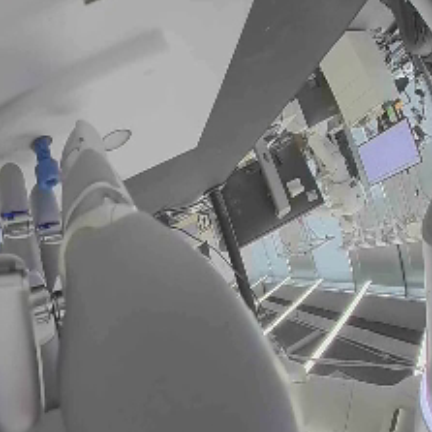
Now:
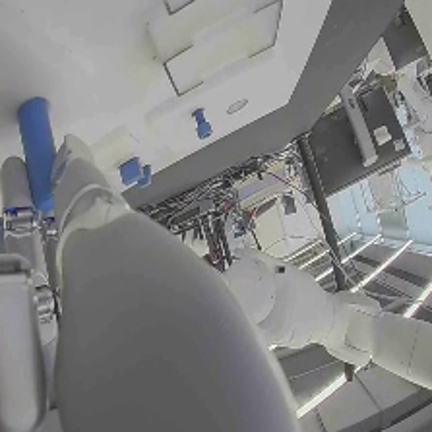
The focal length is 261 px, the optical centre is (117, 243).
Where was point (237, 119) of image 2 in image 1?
[130, 157]
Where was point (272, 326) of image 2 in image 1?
hidden
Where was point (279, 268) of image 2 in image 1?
hidden
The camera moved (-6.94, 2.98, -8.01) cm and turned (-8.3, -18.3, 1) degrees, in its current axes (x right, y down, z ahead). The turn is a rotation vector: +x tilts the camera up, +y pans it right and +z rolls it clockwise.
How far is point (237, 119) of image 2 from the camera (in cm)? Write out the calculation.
Same point in image 1: (130, 157)
Lens distortion: too large to triangulate
Estimated depth ≈ 27.3 cm
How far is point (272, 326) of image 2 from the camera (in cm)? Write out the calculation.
Same point in image 1: hidden, so can't triangulate
Estimated depth ≈ 34.4 cm
